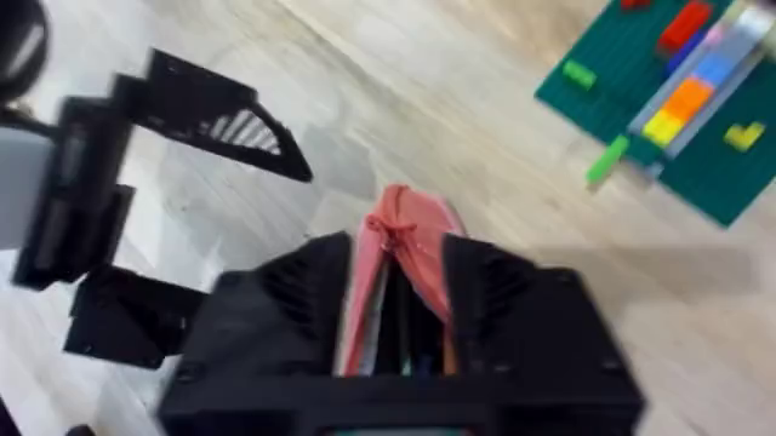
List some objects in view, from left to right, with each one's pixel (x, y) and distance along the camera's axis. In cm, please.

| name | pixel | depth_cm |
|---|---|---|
| green toy brick | [574, 70] | 32.6 |
| green toy brick | [614, 153] | 27.0 |
| yellow toy brick | [663, 127] | 26.1 |
| orange toy brick | [673, 105] | 26.1 |
| orange toy brick | [677, 40] | 29.8 |
| orange toy brick | [691, 95] | 25.7 |
| blue toy brick | [692, 42] | 29.4 |
| green building baseplate | [709, 175] | 30.0 |
| blue toy brick | [714, 68] | 25.4 |
| yellow toy brick | [736, 136] | 29.5 |

